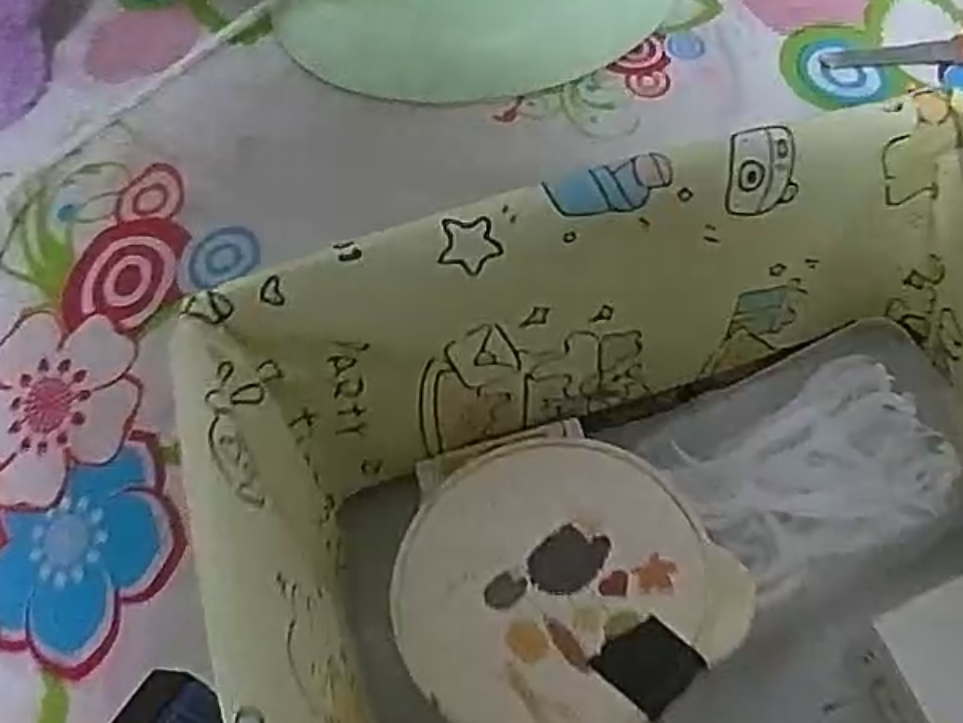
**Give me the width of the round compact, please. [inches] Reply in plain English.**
Maybe 3 inches.

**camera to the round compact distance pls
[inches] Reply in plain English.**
Around 8 inches.

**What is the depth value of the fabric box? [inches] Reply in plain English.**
The depth is 8 inches.

